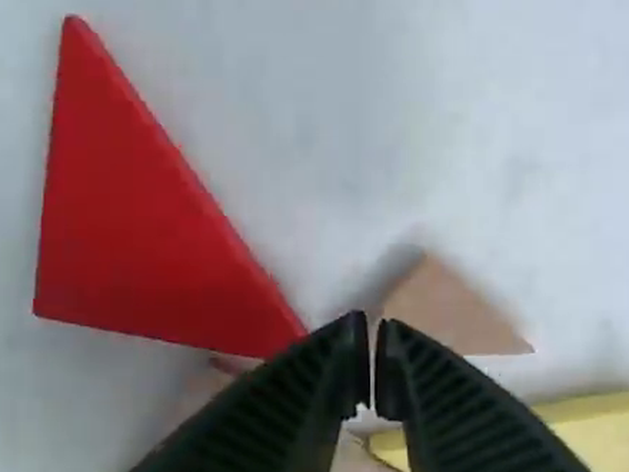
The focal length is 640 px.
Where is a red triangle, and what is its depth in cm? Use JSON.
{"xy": [129, 218], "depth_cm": 14.7}
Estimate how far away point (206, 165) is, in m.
0.149
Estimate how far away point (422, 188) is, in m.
0.151
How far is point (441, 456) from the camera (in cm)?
9.0
